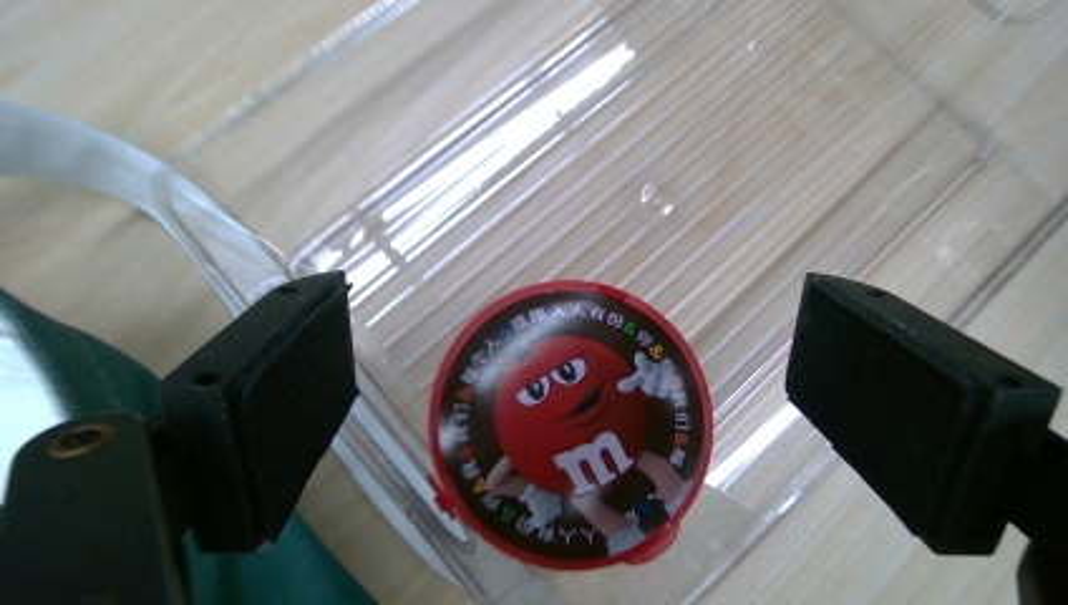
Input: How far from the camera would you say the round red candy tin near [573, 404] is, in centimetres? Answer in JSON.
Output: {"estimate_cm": 12.2}
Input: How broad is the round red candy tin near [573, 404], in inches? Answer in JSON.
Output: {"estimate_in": 2.5}
